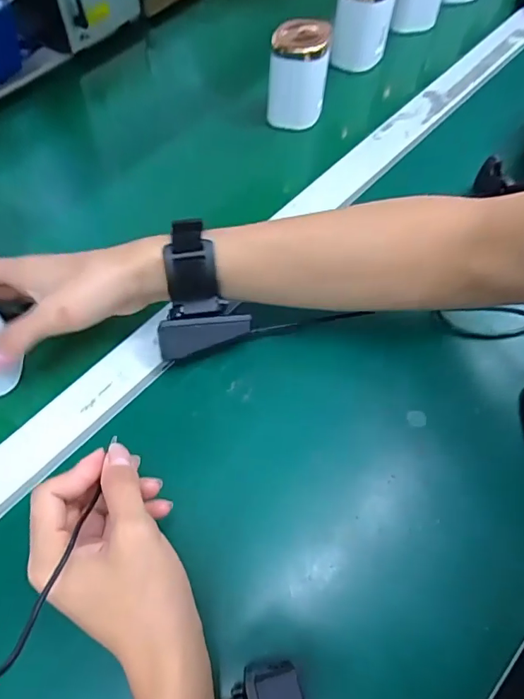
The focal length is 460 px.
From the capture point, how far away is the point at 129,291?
0.327m

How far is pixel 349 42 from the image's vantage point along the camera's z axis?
0.606 meters

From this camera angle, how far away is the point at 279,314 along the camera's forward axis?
0.372 metres

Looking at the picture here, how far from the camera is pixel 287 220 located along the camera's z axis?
0.339 metres

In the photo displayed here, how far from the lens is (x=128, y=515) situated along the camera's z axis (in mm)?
210

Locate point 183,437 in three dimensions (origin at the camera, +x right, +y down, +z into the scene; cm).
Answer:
(-6.6, 7.5, 35.5)

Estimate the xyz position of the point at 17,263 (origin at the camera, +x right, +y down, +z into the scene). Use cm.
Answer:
(-18.1, -5.7, 33.2)

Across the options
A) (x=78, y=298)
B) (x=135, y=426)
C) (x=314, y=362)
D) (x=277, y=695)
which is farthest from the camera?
(x=314, y=362)

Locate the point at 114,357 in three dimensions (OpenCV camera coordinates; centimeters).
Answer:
(-12.2, 1.2, 36.1)

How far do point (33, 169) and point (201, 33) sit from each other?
306 millimetres

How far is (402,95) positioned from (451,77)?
0.185 meters

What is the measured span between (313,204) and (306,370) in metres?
0.186

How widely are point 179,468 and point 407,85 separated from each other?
0.664 m

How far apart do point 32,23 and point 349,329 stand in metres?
0.610

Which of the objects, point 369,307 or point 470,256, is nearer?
point 470,256

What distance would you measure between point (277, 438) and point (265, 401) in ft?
0.108

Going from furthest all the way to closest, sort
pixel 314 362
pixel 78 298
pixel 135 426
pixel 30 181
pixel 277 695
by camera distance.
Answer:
pixel 30 181, pixel 314 362, pixel 135 426, pixel 78 298, pixel 277 695

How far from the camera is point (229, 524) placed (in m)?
0.342

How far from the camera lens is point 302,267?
33.4cm

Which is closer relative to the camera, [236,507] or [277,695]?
[277,695]

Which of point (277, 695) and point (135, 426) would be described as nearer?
point (277, 695)

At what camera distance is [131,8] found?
0.673m

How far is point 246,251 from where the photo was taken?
32.9 cm
